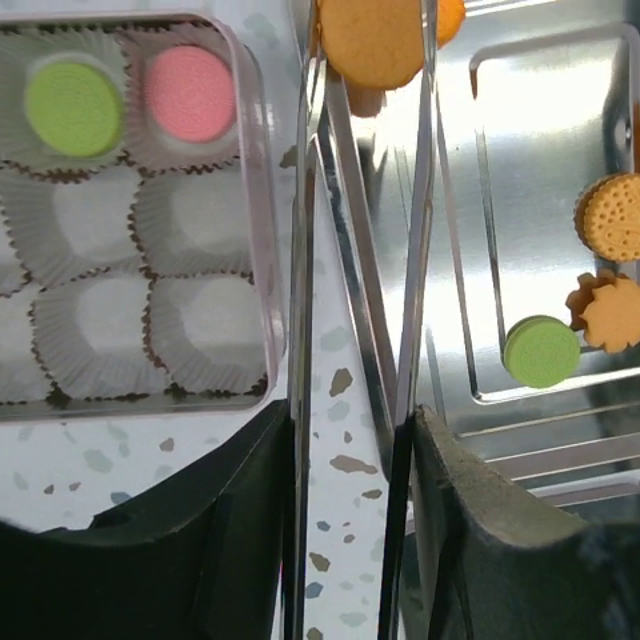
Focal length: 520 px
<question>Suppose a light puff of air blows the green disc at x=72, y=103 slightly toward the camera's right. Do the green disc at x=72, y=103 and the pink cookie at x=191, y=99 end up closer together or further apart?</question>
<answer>Closer together</answer>
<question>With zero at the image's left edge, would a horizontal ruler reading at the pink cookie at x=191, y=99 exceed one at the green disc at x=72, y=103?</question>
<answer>Yes</answer>
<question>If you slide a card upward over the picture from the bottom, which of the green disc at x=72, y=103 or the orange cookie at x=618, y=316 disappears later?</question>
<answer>The green disc</answer>
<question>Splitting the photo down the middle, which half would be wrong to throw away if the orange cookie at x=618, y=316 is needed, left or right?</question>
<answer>Right</answer>
